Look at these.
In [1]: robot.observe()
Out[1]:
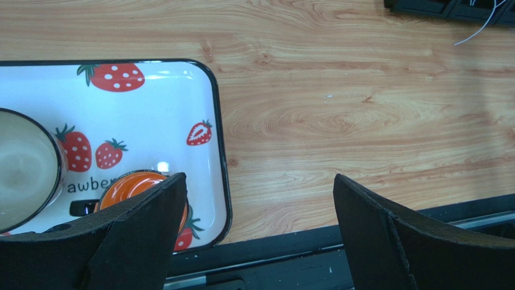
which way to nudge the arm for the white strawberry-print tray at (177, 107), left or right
From what I can see, left.
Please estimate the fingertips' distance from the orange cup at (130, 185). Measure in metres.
Around 0.178 meters to the orange cup at (130, 185).
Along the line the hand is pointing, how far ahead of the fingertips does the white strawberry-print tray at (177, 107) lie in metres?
Close to 0.199 meters.
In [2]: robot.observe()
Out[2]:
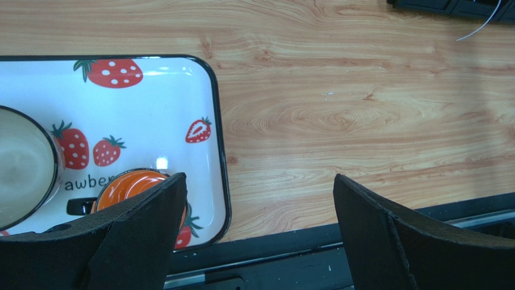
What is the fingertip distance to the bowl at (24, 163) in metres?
Distance is 0.323 meters.
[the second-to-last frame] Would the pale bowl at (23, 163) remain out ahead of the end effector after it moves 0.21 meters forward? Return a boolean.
false
